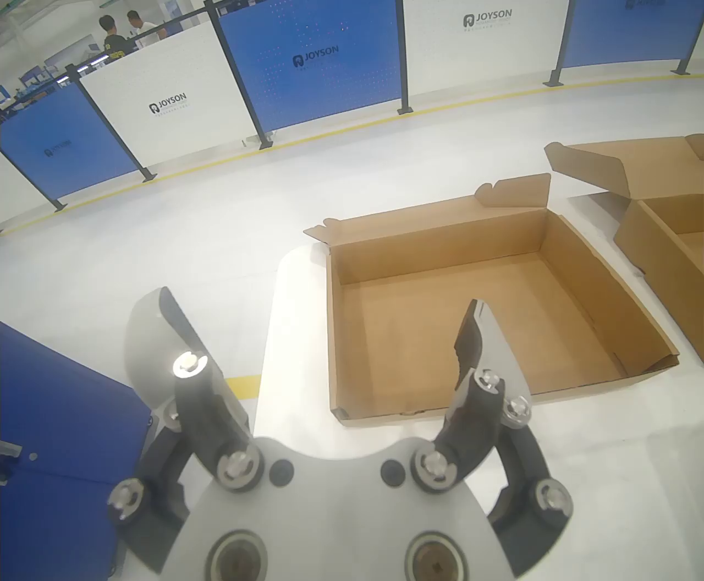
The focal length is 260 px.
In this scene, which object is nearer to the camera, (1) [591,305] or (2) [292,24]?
(1) [591,305]

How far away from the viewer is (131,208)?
8.506ft

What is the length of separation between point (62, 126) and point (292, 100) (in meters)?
2.47

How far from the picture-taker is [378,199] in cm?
180.7

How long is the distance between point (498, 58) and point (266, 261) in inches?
111.42

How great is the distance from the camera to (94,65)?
7.182ft

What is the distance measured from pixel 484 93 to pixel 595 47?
1042 millimetres

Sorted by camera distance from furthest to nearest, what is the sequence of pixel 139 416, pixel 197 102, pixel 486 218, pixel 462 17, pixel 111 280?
pixel 197 102 > pixel 462 17 > pixel 111 280 > pixel 139 416 > pixel 486 218

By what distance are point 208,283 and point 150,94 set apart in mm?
2220

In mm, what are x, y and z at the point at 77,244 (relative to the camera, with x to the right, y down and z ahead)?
(-2544, -440, 2381)

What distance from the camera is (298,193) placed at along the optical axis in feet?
6.81

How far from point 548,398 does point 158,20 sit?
3.64m

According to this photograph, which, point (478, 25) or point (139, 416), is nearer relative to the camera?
point (139, 416)

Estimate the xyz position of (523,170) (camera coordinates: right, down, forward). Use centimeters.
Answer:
(121.5, -79.6, 169.2)

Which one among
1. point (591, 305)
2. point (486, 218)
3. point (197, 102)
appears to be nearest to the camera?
point (591, 305)

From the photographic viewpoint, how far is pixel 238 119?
2647 mm

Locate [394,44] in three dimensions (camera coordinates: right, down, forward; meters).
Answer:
(0.461, -2.155, 2.191)

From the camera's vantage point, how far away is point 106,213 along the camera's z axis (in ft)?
8.75

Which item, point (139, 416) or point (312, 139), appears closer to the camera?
point (139, 416)

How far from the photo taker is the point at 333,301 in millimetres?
330

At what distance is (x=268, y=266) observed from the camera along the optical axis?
1620 millimetres

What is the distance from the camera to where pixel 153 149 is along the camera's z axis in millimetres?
2800

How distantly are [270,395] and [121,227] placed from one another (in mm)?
2941
